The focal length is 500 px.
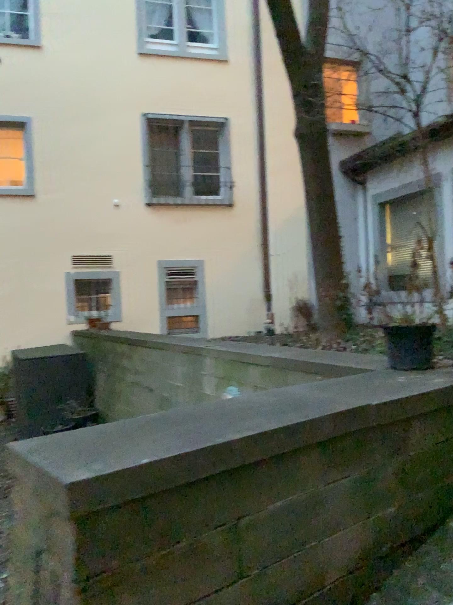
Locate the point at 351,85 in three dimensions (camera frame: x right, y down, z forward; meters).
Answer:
(1.14, -1.90, 4.49)

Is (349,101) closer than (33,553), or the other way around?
(33,553)

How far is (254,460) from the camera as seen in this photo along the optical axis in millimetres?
1452

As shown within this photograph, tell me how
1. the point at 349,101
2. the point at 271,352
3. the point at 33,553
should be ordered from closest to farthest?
1. the point at 33,553
2. the point at 271,352
3. the point at 349,101

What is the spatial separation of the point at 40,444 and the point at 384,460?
3.96ft

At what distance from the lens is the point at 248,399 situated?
186cm

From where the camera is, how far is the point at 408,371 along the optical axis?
8.08ft

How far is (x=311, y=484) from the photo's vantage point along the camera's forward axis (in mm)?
1589

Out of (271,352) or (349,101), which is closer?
(271,352)

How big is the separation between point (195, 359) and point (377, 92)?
2911 millimetres

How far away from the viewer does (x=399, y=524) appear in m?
1.87

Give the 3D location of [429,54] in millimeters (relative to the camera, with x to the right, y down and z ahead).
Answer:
(1676, -1982, 4094)

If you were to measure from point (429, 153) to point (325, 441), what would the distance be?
147 inches

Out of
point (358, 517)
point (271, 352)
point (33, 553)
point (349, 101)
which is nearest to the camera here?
point (33, 553)

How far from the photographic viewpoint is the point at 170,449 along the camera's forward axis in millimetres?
1270

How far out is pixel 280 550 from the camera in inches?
58.7

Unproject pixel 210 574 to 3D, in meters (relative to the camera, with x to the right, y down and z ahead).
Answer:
(-0.04, 0.74, 1.32)

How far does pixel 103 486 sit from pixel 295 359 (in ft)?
7.13

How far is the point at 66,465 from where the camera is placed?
1146 millimetres

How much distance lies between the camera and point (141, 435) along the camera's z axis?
1427 mm

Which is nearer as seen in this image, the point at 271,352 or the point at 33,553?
the point at 33,553

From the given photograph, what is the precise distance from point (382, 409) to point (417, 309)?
3.06 feet

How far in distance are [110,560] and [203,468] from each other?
310 millimetres
